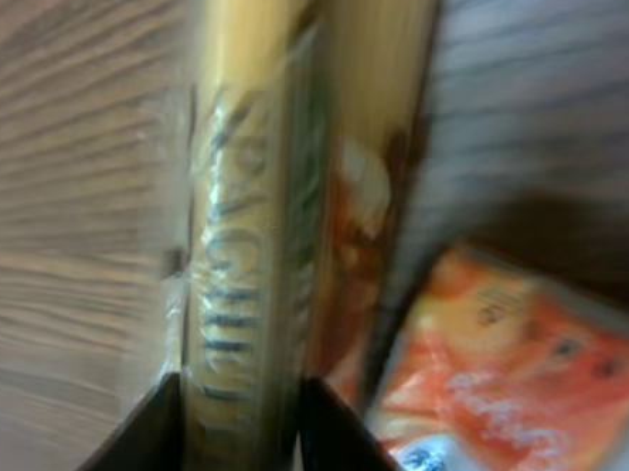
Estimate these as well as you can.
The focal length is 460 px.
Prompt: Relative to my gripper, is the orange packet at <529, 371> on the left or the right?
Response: right

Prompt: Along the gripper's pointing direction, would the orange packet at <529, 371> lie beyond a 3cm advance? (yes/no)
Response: no

